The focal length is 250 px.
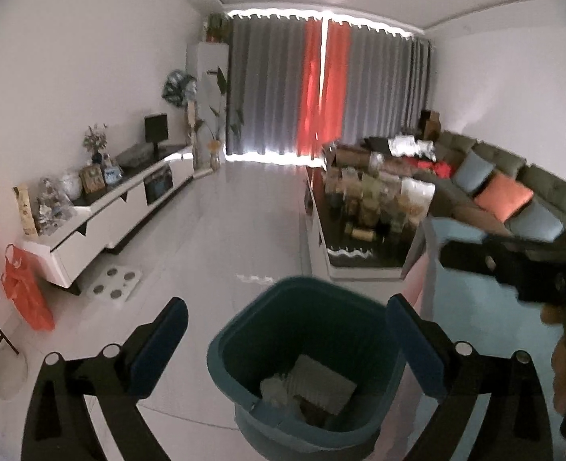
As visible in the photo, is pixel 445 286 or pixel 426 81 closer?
pixel 445 286

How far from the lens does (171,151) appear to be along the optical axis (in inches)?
90.05

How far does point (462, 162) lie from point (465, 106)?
1151 mm

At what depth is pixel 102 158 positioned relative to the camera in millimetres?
1444

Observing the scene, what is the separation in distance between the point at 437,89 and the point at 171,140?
389.0cm

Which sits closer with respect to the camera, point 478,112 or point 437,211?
point 437,211

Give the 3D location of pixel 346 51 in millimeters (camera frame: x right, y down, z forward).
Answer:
(911, -2609, 2824)

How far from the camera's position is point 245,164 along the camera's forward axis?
3.50 m

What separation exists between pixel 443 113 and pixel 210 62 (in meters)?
3.36

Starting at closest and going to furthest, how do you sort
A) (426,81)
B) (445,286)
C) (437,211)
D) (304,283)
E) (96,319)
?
(445,286) < (304,283) < (96,319) < (437,211) < (426,81)

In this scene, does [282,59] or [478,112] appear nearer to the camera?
[478,112]

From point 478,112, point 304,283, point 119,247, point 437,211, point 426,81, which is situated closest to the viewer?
point 304,283

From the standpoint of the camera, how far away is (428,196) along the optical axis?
1.02 metres

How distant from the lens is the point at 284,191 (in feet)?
8.52

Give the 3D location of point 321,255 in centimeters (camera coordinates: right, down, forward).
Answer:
(16.6, 10.7, 106.1)

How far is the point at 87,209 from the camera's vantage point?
3.575ft

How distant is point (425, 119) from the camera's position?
2993mm

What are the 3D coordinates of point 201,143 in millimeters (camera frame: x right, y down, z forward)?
(-1062, -1125, 2969)

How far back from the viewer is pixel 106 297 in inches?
41.94

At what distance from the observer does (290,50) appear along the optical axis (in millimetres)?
2871

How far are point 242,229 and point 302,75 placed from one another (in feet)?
8.54

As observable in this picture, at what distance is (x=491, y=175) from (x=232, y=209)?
94.01 inches

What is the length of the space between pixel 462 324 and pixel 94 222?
164.2cm
